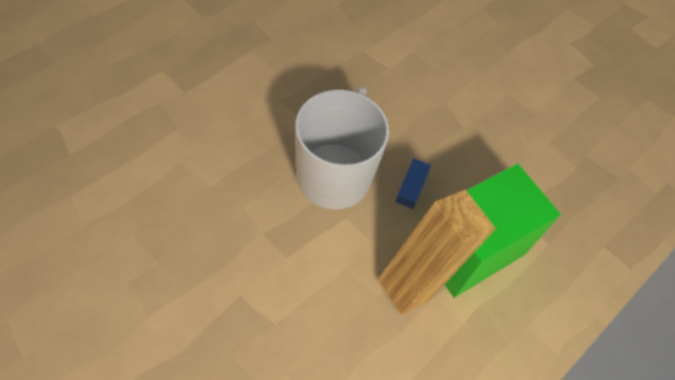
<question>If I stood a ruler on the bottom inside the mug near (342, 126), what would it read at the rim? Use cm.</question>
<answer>about 9.3 cm</answer>
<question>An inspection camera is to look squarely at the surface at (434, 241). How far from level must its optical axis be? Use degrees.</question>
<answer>about 14°</answer>
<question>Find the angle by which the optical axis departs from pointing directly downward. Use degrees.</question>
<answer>about 30°</answer>
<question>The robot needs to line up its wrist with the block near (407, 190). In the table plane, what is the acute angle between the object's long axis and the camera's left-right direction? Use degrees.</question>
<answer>about 67°</answer>
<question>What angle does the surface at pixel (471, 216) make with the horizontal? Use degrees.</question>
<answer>about 14°</answer>
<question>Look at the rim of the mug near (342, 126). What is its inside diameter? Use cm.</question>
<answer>about 8.9 cm</answer>
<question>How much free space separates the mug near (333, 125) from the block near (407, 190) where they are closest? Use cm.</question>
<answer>about 3.2 cm</answer>
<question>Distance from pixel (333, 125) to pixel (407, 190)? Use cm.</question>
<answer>about 10.9 cm</answer>
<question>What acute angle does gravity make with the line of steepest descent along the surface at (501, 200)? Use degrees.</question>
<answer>about 90°</answer>
